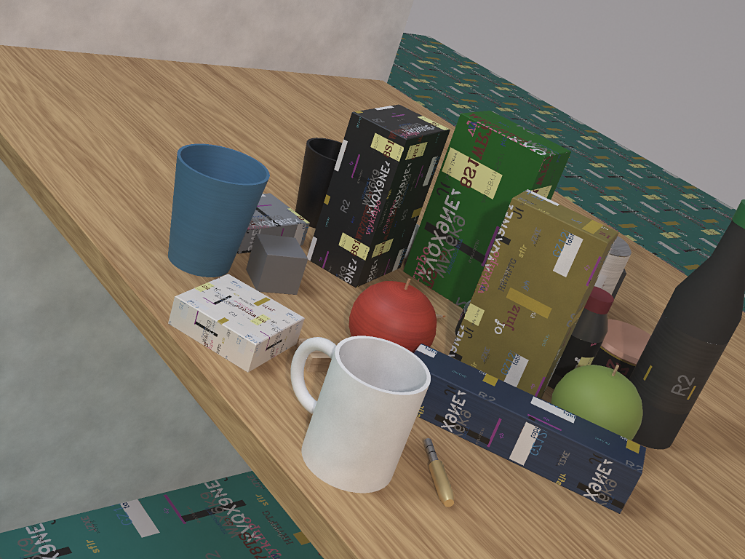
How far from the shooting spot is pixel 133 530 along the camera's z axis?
1832mm

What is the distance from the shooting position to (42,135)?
3.429 ft

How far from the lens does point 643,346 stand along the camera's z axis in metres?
0.954

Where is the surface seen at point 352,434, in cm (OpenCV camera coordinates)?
(-1.4, 10.7, 64.9)

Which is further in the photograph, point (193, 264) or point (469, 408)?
point (193, 264)

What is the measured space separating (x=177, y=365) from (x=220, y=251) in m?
0.135

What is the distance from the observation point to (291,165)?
119.7 cm

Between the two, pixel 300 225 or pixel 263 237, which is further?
pixel 300 225

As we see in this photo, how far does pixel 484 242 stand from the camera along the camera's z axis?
95.4 cm

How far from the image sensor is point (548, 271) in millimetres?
793

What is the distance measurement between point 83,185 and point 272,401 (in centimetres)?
36.8

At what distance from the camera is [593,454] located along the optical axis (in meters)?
0.737

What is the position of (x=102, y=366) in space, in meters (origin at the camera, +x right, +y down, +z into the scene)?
(-0.476, 0.153, 1.666)

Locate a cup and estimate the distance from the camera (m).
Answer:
[212,207], 0.834 m

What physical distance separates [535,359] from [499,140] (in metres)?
0.230

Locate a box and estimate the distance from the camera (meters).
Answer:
(236, 322), 0.769 meters

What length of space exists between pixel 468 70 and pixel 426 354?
19.170 feet

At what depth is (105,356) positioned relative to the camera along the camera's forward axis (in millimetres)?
1658

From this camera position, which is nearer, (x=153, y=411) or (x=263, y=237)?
(x=263, y=237)
